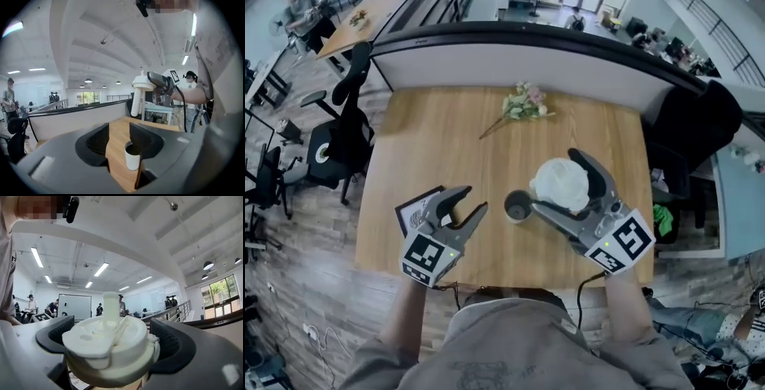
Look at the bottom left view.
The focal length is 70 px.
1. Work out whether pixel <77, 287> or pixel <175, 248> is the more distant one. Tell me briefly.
Looks like pixel <77, 287>.
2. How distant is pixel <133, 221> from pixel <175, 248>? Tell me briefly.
Around 9 ft.
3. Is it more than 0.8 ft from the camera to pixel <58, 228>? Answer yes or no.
yes
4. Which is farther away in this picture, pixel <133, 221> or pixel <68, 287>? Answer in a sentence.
Pixel <68, 287> is the more distant one.
